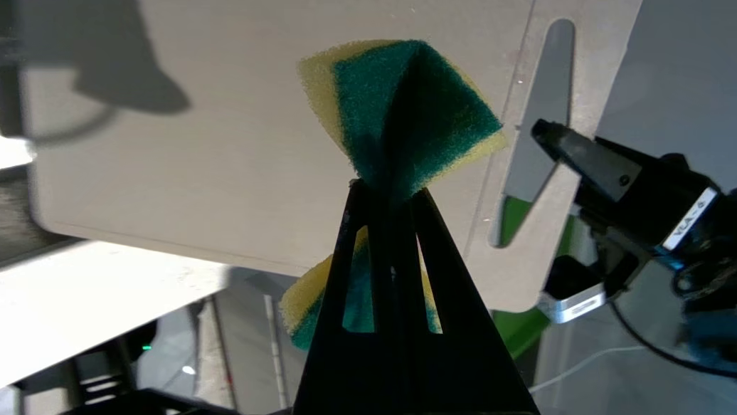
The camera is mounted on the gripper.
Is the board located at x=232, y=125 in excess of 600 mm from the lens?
No.

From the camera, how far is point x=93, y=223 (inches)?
Depth: 13 in.

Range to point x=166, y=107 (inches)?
Estimated at 12 in.

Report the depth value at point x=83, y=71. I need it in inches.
12 in from the camera.

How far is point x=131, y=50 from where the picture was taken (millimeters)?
It's roughly 295 mm from the lens.

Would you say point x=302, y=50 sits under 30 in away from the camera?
Yes.

